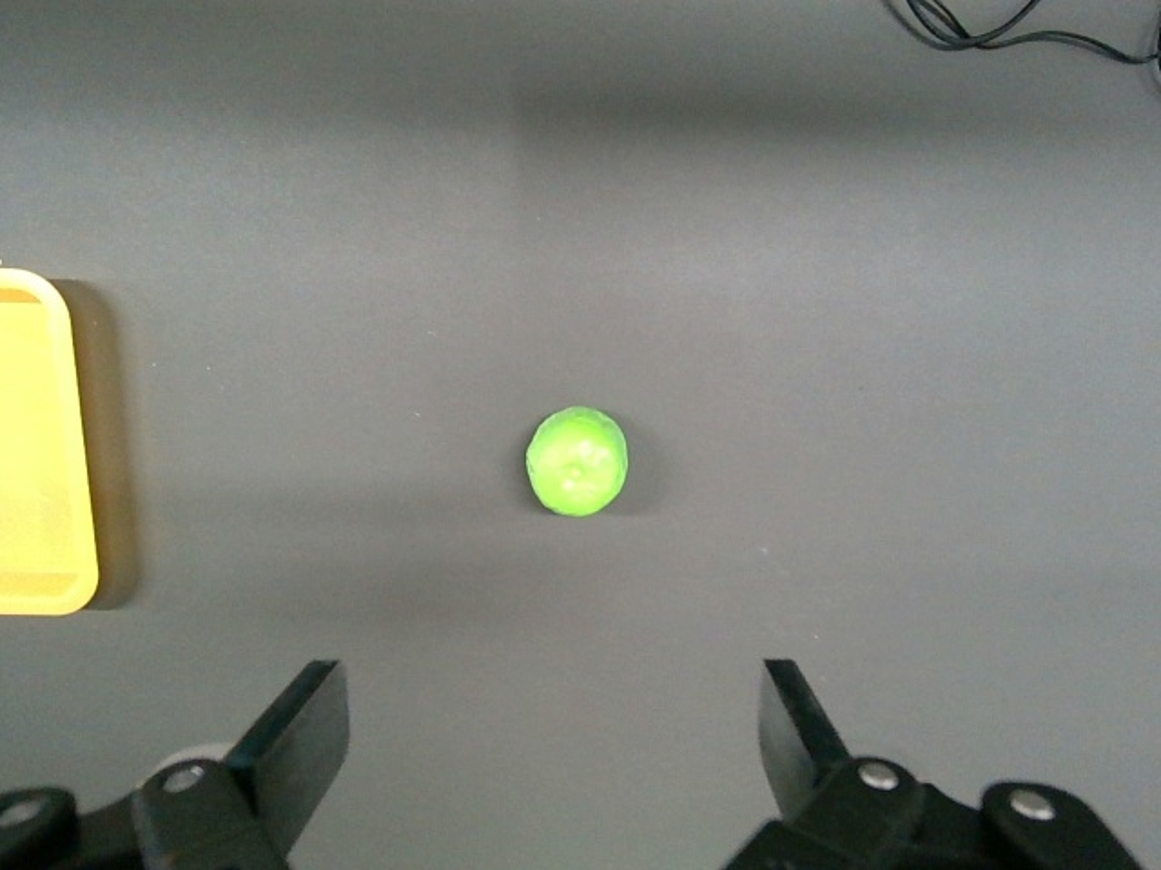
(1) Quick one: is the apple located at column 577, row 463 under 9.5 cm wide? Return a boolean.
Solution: true
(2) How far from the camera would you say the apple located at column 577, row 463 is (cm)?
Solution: Close to 46.8 cm.
